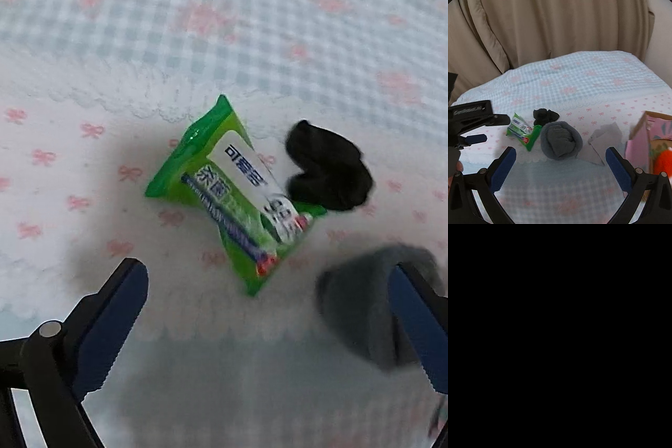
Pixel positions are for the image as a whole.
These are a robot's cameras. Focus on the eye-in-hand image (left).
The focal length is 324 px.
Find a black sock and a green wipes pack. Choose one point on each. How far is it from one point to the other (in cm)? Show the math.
Black sock: pixel (329, 172), depth ≈ 23.1 cm
Green wipes pack: pixel (237, 196), depth ≈ 18.2 cm
Gap across the image ≈ 6.4 cm
Depth gap = 23.1 − 18.2 = 4.9 cm
Straight-line distance = √(gap across the image² + depth gap²) = √(6.4² + 4.9²) = 8.1 cm
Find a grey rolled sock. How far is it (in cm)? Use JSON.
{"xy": [360, 307], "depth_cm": 18.5}
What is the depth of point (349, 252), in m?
0.244
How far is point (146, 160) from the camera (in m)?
0.202
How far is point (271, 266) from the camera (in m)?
0.191
